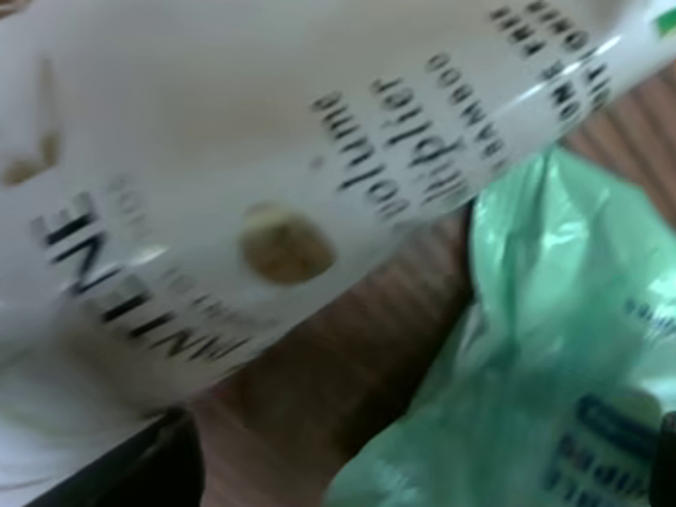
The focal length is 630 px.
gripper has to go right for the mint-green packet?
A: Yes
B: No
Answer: A
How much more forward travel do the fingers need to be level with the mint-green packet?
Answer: 0.7 inches
